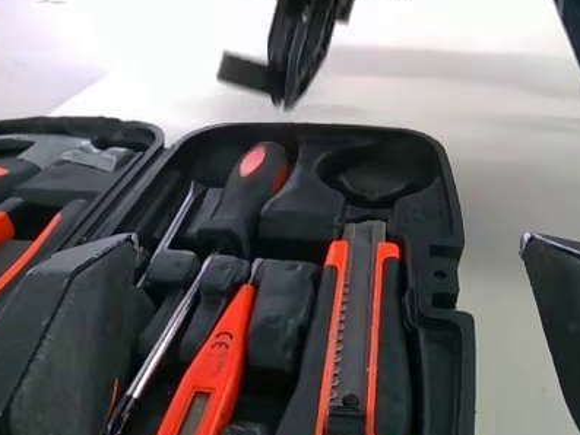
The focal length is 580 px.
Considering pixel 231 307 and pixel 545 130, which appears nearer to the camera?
pixel 231 307

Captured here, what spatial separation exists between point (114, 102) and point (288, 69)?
0.18 meters

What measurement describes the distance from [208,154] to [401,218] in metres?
0.12

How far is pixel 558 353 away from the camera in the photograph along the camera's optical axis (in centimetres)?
8.9

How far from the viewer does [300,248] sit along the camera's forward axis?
246 millimetres

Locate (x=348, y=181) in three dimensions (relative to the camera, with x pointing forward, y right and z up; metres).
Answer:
(0.284, 0.028, 0.017)

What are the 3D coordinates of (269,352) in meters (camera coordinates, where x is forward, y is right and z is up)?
(0.188, -0.007, -0.044)

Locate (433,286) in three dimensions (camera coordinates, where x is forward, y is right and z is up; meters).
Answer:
(0.196, 0.048, -0.024)

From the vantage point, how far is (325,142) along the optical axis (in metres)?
0.31

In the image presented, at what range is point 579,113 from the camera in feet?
1.23

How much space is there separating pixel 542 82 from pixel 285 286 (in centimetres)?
30.9

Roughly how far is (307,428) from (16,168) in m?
0.22

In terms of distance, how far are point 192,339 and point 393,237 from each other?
0.301 feet

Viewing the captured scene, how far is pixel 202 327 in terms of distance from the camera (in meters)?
0.20

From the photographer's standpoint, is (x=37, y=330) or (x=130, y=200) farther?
(x=130, y=200)

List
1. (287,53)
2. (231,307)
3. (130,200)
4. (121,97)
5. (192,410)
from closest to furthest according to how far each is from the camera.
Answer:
(192,410)
(231,307)
(130,200)
(287,53)
(121,97)

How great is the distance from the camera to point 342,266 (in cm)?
22.2

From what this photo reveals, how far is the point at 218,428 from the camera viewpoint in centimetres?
16.5

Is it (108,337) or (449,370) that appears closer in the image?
(108,337)

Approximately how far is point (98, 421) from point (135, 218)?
0.602ft

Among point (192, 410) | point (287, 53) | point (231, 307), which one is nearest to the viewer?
point (192, 410)

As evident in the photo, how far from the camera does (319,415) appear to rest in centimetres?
16.5

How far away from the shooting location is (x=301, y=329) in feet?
0.65
